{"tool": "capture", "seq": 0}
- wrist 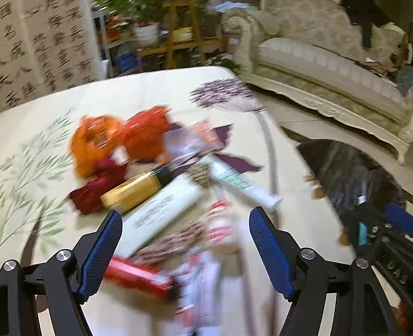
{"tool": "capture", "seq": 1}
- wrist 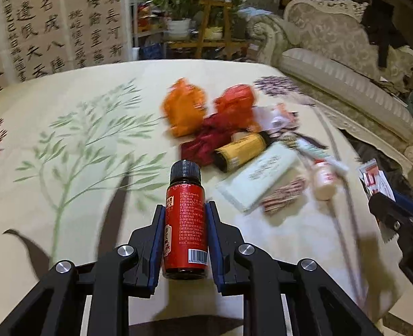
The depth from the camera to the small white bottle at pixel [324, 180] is 17.4 cm.
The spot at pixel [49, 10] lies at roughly 46.6 cm from the camera.
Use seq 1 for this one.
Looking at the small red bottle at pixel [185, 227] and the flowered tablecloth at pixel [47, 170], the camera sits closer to the small red bottle.
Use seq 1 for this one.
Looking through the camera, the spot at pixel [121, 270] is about 6.5 cm away.
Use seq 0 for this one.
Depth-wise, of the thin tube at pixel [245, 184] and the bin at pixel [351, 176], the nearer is the thin tube.
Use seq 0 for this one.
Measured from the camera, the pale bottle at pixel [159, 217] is 16.9 cm away.
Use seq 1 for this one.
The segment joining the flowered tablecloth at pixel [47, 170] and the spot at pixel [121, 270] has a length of 18.0 cm.
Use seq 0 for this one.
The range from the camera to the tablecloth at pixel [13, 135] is 26.2 cm.
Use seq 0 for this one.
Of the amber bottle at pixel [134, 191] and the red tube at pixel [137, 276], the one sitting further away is the amber bottle.
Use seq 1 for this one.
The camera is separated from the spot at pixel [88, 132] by 22.4 cm.
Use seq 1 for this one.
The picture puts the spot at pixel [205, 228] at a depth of 10.8 cm.
